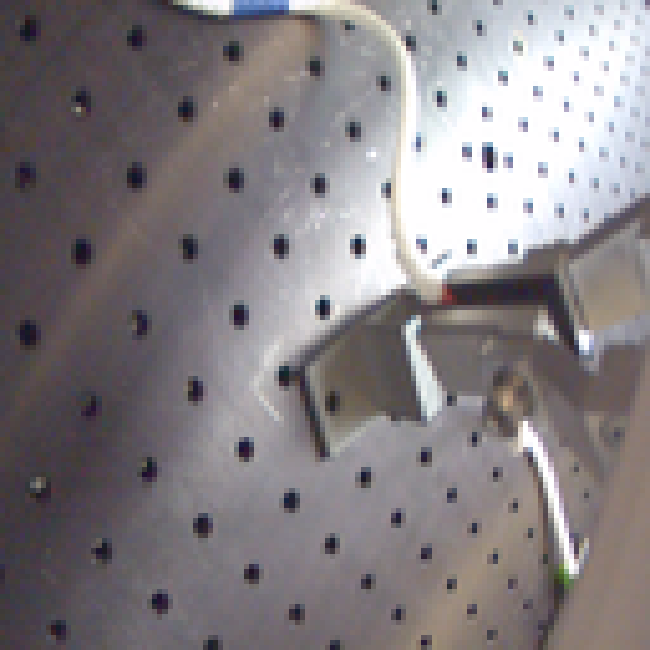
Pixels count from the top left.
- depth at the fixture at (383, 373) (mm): 200
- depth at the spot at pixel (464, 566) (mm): 251
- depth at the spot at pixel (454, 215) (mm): 238
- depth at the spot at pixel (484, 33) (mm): 251
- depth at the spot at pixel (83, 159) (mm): 145
